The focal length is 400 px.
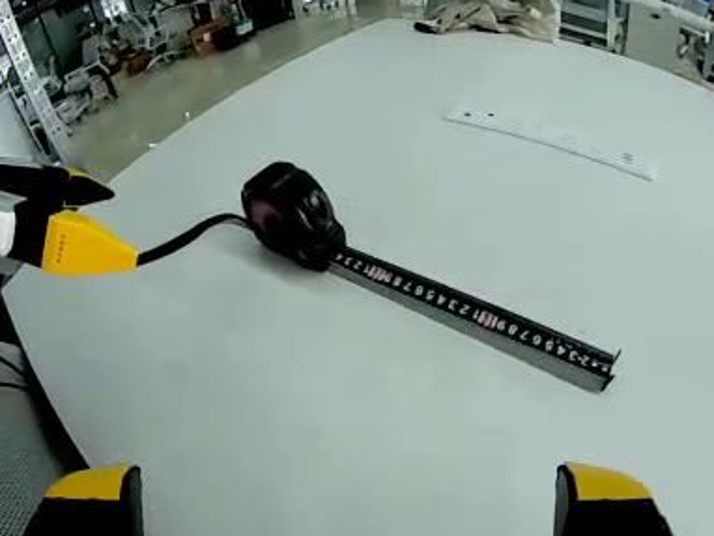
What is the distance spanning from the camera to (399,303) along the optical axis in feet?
1.034

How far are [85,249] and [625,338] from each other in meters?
0.355

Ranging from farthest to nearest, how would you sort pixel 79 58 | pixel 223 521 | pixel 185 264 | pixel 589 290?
pixel 79 58 → pixel 185 264 → pixel 589 290 → pixel 223 521

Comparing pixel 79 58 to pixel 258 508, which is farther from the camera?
pixel 79 58

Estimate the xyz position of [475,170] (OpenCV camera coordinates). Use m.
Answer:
(0.134, -0.110, 0.424)

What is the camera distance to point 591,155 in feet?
1.395

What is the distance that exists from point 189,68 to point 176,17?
1.142 m

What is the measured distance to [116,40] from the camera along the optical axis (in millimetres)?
3941

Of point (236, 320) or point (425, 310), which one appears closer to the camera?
point (425, 310)

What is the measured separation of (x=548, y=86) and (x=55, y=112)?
3.666ft

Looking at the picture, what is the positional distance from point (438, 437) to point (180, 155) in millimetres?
552

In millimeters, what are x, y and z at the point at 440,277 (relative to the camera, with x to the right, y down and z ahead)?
(70, 8, 328)

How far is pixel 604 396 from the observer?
0.233 meters

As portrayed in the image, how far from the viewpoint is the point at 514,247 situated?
33.9 cm

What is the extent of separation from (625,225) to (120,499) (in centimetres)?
44.1

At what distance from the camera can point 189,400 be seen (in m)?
0.278

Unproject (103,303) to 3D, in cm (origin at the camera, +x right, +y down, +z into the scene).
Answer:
(-27.7, 3.6, 36.9)

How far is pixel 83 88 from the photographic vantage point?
336.7 cm

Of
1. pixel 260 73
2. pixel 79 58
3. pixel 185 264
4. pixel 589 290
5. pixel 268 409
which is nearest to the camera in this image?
pixel 268 409

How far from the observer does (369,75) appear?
67.4 cm

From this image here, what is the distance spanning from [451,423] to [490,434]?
0.028 m

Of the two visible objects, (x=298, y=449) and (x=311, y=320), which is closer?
(x=298, y=449)

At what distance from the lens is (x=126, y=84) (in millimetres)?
3894
